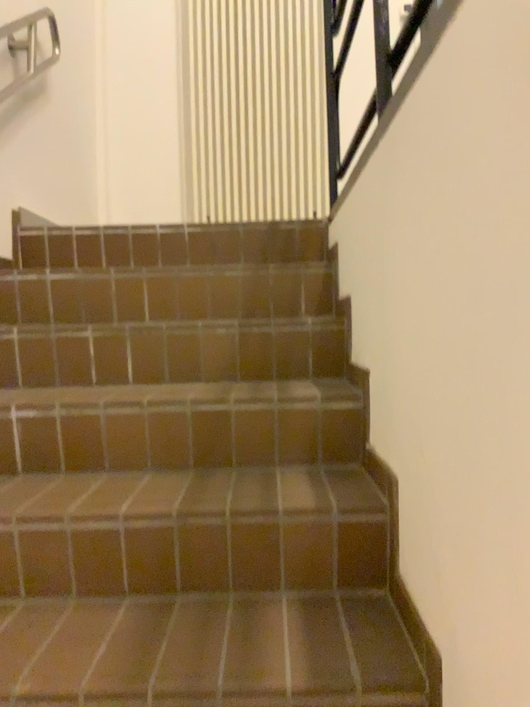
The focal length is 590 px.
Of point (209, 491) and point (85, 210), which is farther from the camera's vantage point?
point (85, 210)

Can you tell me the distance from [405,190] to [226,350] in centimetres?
90

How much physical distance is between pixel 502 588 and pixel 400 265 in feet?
1.96

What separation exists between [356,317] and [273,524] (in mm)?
615

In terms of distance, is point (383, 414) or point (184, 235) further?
point (184, 235)

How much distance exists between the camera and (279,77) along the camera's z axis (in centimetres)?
328

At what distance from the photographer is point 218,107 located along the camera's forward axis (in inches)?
131

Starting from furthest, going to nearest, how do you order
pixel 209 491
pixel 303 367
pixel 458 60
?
pixel 303 367 > pixel 209 491 > pixel 458 60

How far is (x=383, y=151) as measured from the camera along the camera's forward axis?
3.98 feet

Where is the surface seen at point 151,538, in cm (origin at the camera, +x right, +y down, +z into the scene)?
(-22, 38, 118)

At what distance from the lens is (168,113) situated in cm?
346

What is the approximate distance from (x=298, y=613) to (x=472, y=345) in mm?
662

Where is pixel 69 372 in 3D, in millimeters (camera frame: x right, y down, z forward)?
(-553, 77, 1685)

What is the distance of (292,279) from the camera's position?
6.57 feet

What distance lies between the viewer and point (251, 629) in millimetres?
1045

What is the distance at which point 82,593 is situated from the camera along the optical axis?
3.91 ft

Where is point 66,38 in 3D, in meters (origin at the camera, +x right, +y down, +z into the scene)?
(-0.94, -1.46, 2.82)

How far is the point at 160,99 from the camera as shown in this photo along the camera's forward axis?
3467 millimetres

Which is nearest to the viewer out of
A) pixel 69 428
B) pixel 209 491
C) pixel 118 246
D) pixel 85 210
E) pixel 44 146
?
pixel 209 491

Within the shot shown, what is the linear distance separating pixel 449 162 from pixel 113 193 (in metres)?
2.93

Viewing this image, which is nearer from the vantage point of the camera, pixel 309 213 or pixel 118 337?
pixel 118 337

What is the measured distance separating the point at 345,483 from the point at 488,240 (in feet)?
2.78

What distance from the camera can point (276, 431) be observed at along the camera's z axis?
4.71ft
